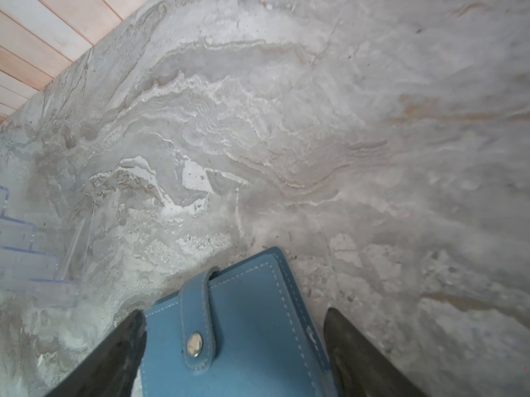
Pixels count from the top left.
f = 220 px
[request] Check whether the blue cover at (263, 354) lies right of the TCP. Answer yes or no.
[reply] yes
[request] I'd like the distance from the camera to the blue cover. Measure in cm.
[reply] 9.7cm
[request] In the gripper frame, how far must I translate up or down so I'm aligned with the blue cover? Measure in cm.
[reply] down: 1.5cm
